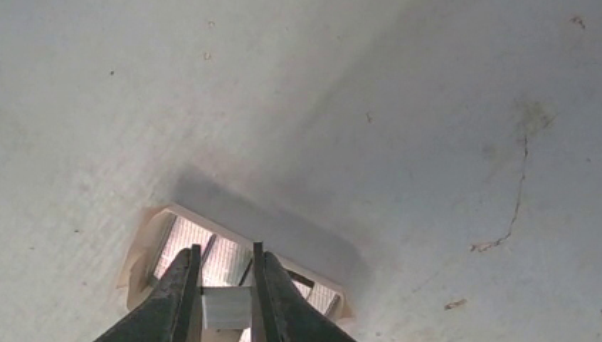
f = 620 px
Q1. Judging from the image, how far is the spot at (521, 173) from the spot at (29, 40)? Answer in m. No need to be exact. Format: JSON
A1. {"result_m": 0.14}

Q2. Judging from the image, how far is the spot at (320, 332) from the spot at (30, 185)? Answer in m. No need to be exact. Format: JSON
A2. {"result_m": 0.13}

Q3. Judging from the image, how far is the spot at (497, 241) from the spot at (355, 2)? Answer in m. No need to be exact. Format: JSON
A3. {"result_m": 0.07}

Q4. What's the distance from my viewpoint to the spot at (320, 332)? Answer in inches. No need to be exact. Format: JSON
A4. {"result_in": 4}

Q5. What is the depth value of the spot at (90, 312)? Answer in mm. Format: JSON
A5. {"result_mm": 188}

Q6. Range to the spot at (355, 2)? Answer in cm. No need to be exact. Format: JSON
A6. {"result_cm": 16}

